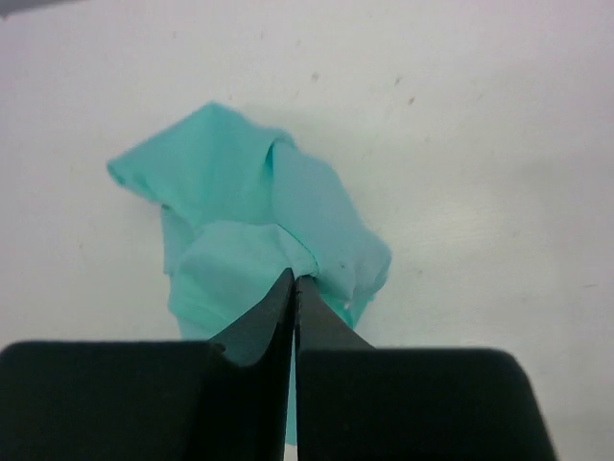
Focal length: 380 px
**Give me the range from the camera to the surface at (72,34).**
0.461m.

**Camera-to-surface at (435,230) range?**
0.381m.

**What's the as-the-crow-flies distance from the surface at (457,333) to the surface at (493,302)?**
0.048m.

